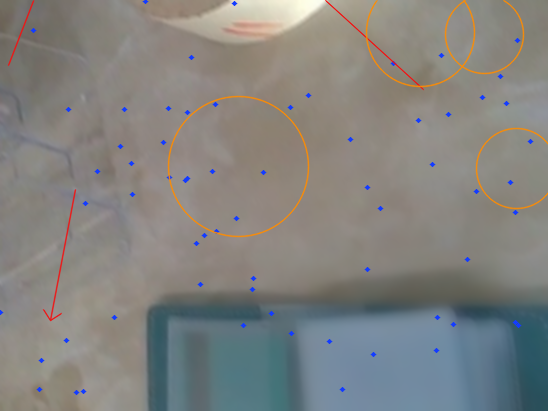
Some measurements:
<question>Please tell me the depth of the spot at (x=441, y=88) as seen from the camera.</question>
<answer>23.3 cm</answer>
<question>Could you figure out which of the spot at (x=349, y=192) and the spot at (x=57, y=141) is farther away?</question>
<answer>the spot at (x=57, y=141)</answer>
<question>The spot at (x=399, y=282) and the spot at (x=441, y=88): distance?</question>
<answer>6.3 cm</answer>
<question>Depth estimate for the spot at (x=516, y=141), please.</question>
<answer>21.8 cm</answer>
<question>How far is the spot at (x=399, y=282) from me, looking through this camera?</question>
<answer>23.7 cm</answer>
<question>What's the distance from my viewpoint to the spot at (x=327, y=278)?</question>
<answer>25.3 cm</answer>
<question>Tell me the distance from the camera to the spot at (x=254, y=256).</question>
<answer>27.2 cm</answer>
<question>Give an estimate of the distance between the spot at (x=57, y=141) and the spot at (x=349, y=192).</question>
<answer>17.0 cm</answer>
